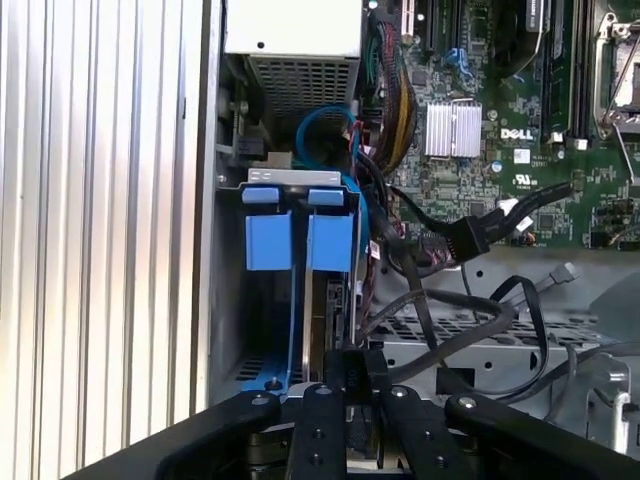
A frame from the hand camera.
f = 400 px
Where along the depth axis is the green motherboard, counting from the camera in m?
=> Approximately 0.321 metres
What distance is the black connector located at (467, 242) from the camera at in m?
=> Approximately 0.298 metres
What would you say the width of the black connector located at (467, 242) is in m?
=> Approximately 0.030 metres
